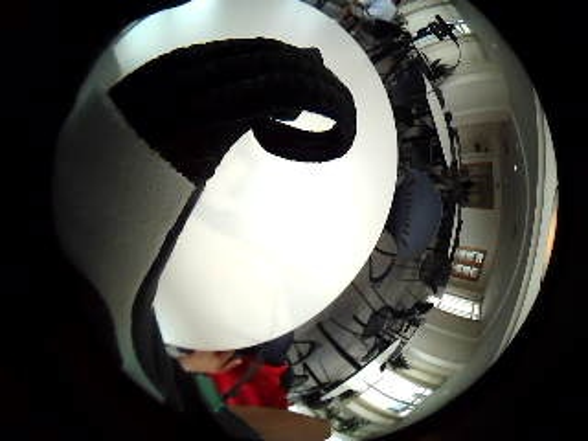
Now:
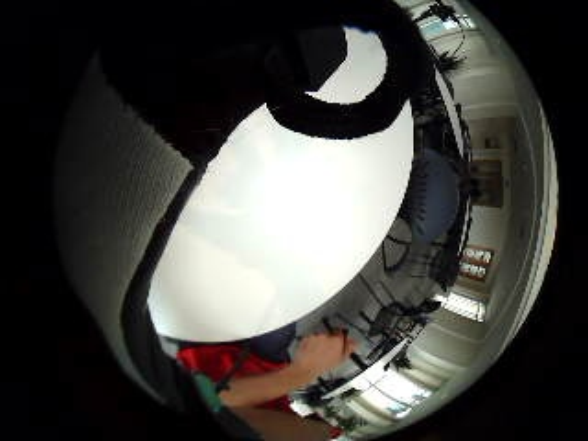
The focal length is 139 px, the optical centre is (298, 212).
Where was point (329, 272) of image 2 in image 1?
[319, 296]
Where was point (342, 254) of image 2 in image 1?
[329, 282]
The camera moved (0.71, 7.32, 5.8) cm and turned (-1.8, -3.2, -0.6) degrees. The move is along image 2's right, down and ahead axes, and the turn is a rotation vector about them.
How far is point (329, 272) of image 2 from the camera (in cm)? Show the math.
In image 1: (319, 296)
Lens distortion: too large to triangulate
Depth by eye ≈ 20.7 cm
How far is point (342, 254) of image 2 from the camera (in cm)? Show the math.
In image 1: (329, 282)
Lens distortion: too large to triangulate
Depth by eye ≈ 21.2 cm
